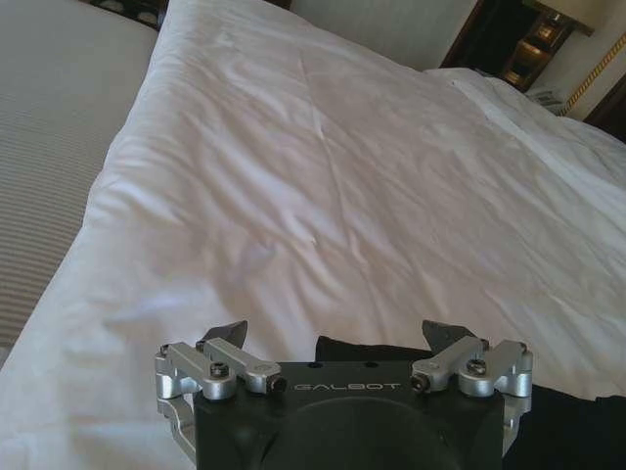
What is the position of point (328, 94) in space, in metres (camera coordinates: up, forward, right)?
(0.334, 0.882, 0.030)

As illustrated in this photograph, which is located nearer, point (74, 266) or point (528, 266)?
point (74, 266)

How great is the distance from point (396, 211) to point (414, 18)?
3353 mm

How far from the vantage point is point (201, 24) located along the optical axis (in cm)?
95.6

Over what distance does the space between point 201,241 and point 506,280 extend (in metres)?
0.480

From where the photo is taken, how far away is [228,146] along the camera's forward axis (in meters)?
0.573

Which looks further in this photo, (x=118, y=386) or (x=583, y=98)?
(x=583, y=98)

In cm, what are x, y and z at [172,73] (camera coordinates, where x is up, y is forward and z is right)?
(30.7, 70.7, -26.3)

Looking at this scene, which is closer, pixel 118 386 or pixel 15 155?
pixel 118 386

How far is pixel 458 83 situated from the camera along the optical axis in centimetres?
164.2

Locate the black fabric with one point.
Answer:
(578, 431)

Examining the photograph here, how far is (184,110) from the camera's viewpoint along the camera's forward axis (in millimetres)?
604

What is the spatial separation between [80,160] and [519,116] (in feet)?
4.686

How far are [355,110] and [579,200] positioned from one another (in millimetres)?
645

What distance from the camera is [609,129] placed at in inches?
79.02

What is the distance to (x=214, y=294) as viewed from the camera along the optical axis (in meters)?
0.363

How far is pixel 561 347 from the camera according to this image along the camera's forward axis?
20.94 inches

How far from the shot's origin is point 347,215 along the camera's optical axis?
54.1cm
